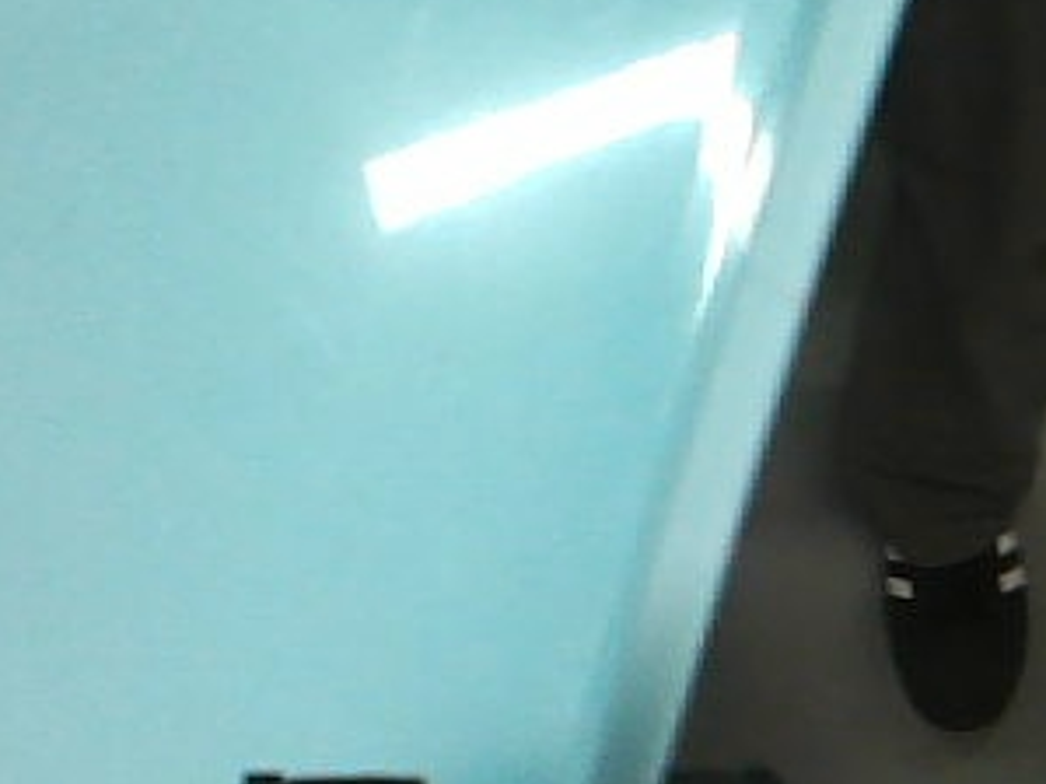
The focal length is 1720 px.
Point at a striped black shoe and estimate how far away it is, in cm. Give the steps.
Pixel: (953, 617)
Edge pixels: (951, 565), (970, 728)
Span in the image = √((970 - 951)² + (728 - 565)²) = 164 px
Actual span ≈ 11.8 cm
Depth = focal length · actual span / span in the image = 1720 · 11.8 / 164 = 123.8 cm
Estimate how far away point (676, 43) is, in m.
0.188
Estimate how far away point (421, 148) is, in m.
0.190
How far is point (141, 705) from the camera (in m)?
0.188
